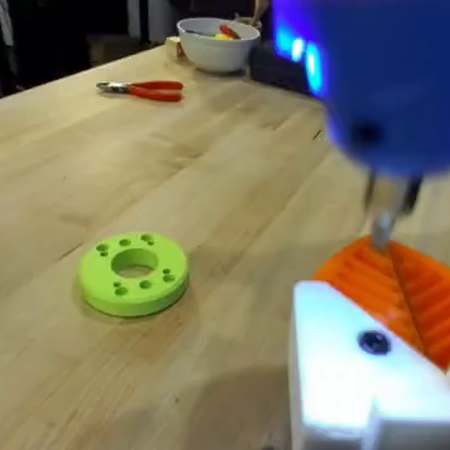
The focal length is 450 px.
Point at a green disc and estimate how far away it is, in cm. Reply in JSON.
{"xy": [133, 269], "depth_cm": 39.7}
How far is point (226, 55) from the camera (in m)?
0.816
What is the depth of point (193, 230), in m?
0.460
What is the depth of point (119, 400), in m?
0.302
